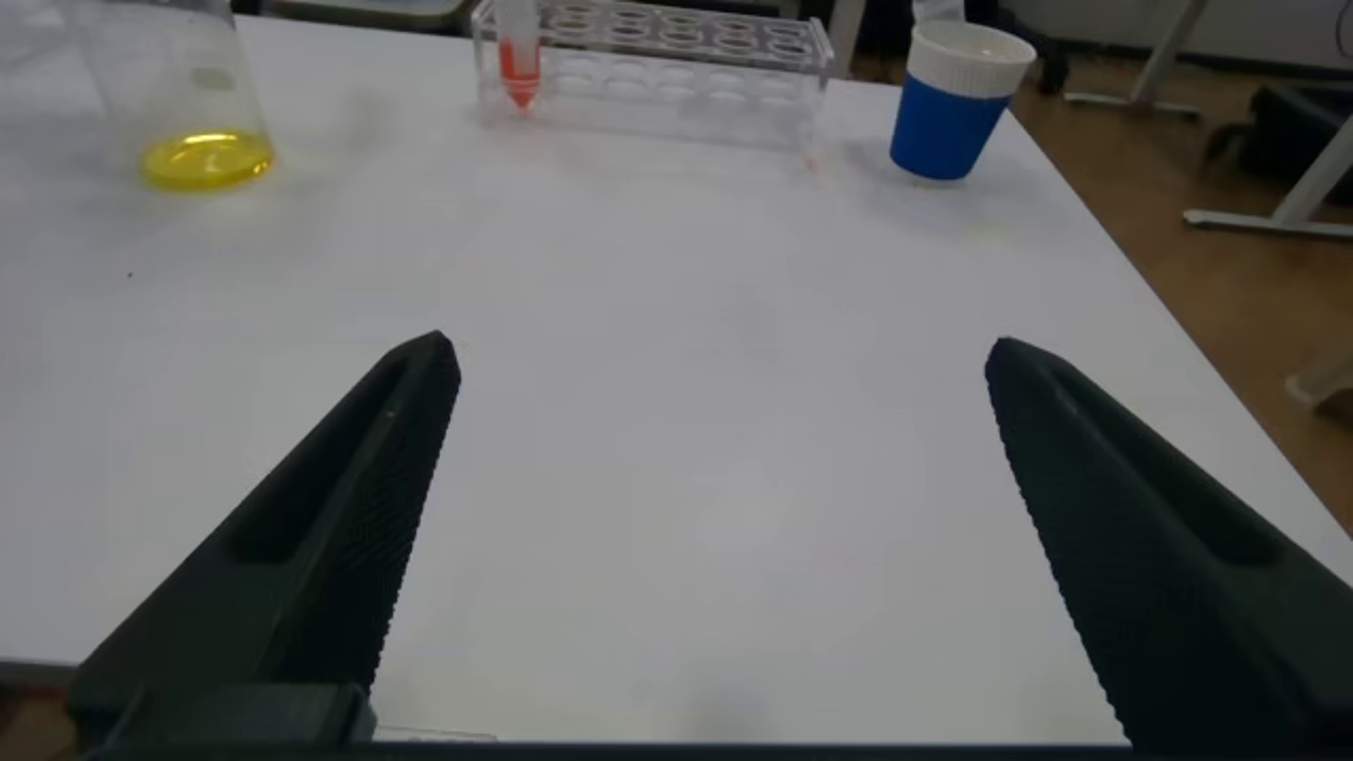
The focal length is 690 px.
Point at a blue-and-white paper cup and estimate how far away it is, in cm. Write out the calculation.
Pixel: (969, 60)
Edge pixels: (903, 92), (1003, 110)
Size in the image = √((1003 - 903)² + (110 - 92)²) = 102 px
Actual size ≈ 6.4 cm
Depth = focal length · actual size / size in the image = 690 · 6.4 / 102 = 43.3 cm
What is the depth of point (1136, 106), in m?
2.689
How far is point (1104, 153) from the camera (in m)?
2.363
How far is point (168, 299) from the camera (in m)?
0.333
